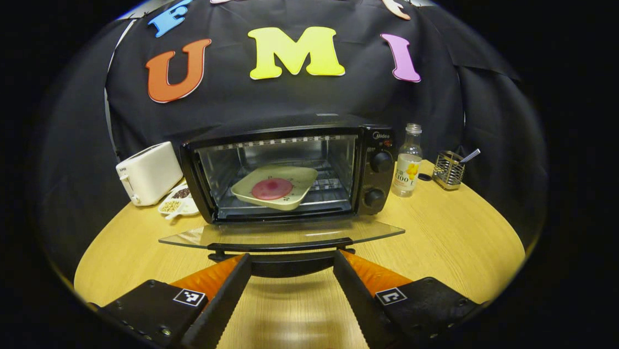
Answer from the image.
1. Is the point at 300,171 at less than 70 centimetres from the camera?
yep
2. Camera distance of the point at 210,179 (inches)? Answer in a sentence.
The point at 210,179 lies at roughly 10.5 inches from the camera.
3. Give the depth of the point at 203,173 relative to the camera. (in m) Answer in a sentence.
From the lens, the point at 203,173 is about 0.246 metres away.
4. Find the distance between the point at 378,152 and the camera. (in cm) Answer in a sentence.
The camera sees the point at 378,152 at a depth of 24.3 centimetres.
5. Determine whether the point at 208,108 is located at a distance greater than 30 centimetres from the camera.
yep
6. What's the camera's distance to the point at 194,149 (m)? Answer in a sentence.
The depth of the point at 194,149 is 0.216 metres.
